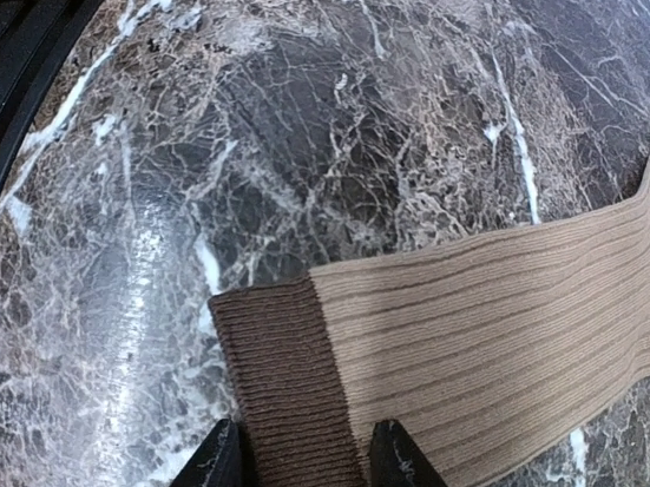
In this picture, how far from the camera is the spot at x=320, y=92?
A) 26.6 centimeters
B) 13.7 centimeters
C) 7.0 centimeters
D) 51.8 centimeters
B)

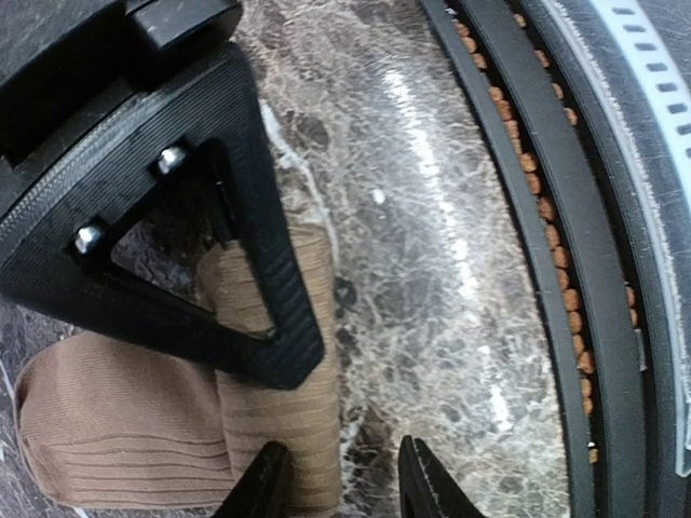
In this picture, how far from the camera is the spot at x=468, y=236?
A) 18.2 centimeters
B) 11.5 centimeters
B)

